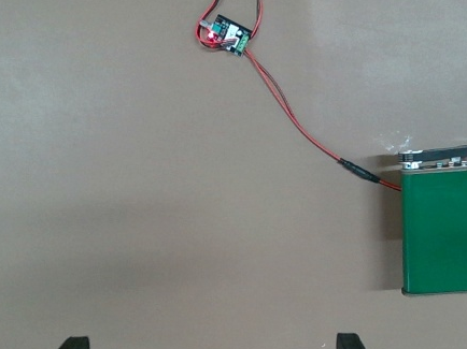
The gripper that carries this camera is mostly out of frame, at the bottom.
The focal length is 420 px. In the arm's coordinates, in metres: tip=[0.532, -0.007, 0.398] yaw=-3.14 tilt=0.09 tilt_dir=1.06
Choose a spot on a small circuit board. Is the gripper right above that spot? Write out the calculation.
Small circuit board: pixel (225, 29)
Going straight down, the gripper lands at: (248, 182)
Offset right in the picture ≈ -0.026 m
Offset up in the picture ≈ 0.198 m
Picture right, in the arm's axes = (cos(yaw), sin(yaw)) = (cos(-3.14), sin(-3.14)) = (-1.000, -0.002)
Picture up, in the arm's axes = (-sin(yaw), cos(yaw)) = (0.002, -1.000)
Move = offset right × picture right + offset up × picture up = -0.026 × (-1.000, -0.002) + 0.198 × (0.002, -1.000) = (0.026, -0.198) m
Target = tip + move = (0.532, -0.007) + (0.026, -0.198) = (0.558, -0.205) m
Distance to move = √(0.026² + (-0.198)²) = 0.200 m
Lined up (within 0.02 m)? 0.200 ≥ 0.02, so no
